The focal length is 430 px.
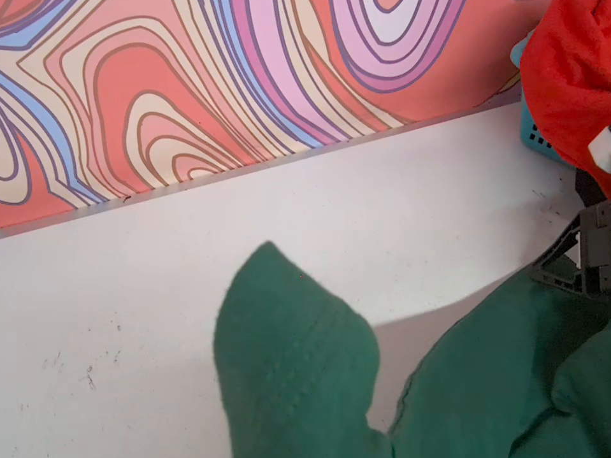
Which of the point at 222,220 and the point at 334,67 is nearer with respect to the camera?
the point at 222,220

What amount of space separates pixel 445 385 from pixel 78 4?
0.453m

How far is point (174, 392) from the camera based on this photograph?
35.5cm

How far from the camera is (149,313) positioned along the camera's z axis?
41.0cm

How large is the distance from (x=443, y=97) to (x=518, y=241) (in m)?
0.252

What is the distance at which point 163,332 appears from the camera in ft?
1.296

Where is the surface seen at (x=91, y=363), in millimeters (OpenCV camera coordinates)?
(-197, 116, 376)

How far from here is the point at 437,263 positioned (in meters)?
0.437

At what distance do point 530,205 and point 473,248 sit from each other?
0.304 ft

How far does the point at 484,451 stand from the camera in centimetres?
26.2

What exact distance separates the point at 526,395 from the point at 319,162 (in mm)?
341

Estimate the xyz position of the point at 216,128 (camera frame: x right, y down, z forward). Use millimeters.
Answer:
(-113, -115, 537)

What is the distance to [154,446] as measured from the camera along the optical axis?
326 millimetres

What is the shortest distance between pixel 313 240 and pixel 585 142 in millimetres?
270

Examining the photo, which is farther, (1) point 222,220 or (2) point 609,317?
(1) point 222,220

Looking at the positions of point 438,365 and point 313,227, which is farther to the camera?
point 313,227

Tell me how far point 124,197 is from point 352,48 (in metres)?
0.335

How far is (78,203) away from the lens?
533 mm

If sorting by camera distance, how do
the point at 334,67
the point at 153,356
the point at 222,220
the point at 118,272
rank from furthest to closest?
the point at 334,67, the point at 222,220, the point at 118,272, the point at 153,356

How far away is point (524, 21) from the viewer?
593 millimetres

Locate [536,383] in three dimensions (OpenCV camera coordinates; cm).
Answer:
(16.5, 10.5, 30.8)

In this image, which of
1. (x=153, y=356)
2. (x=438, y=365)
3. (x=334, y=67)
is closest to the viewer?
(x=438, y=365)

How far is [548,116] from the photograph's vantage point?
1.449 ft
